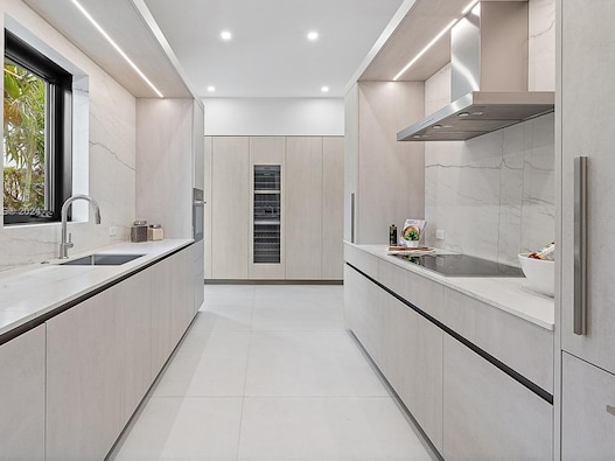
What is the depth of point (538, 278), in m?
1.340
